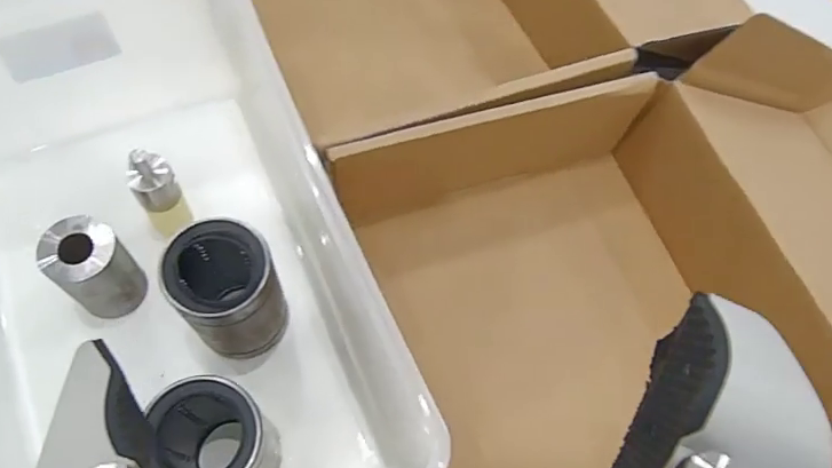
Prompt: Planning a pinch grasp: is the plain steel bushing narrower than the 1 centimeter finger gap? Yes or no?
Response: No.

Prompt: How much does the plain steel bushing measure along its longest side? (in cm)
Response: 5.8 centimeters.

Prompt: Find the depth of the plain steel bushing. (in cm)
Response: 26.4 centimeters.

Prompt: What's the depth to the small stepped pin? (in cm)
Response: 28.9 centimeters.

